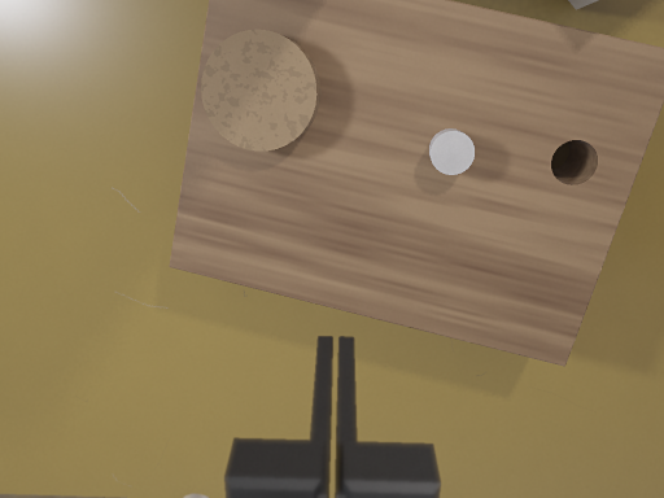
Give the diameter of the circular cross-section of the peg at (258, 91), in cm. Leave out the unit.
4.1

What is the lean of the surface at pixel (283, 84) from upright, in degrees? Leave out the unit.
90

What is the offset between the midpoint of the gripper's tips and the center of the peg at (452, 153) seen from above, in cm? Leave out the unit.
4.8

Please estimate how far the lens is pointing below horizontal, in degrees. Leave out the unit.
73

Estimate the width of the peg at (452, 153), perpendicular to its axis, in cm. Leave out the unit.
1.5

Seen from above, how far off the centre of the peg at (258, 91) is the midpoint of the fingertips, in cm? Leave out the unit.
6.8

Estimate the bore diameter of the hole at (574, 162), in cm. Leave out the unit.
1.6

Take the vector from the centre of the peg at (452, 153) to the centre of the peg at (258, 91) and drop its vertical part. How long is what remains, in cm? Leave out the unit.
7.0

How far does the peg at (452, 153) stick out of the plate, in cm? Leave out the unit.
1.1

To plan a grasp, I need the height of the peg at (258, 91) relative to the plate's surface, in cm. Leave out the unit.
1.1

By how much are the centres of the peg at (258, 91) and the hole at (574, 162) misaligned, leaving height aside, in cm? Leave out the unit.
11.4

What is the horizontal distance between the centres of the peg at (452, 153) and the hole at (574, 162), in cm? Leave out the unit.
4.4

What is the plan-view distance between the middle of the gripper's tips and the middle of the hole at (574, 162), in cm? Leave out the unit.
8.1

